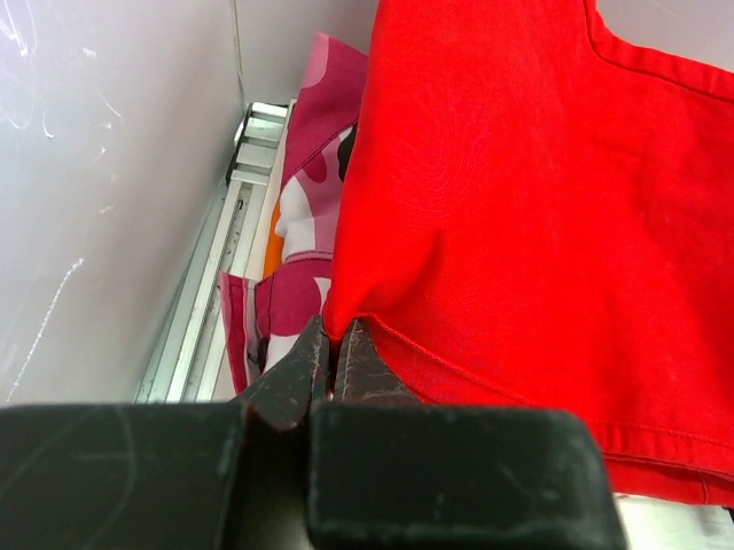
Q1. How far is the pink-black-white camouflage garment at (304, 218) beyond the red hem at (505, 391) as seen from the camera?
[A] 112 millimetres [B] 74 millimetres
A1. [B] 74 millimetres

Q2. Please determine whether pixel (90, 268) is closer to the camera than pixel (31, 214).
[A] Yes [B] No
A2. [B] No

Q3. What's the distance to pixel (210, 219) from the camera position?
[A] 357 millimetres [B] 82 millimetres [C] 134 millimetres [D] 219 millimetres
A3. [A] 357 millimetres

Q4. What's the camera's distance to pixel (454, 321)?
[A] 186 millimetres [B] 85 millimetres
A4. [A] 186 millimetres

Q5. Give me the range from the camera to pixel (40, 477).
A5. 32 millimetres

